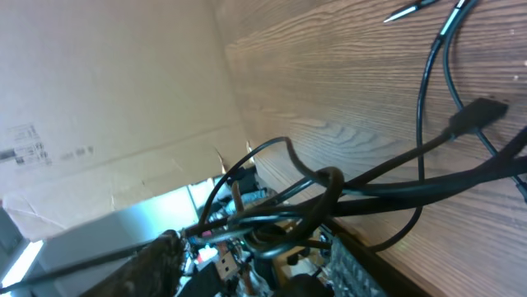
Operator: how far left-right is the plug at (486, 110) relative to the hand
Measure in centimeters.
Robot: Looks like 16.8 cm right.
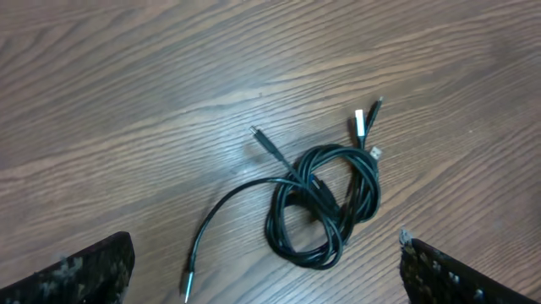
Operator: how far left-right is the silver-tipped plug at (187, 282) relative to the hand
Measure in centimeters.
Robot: Looks like 7.9 cm left.
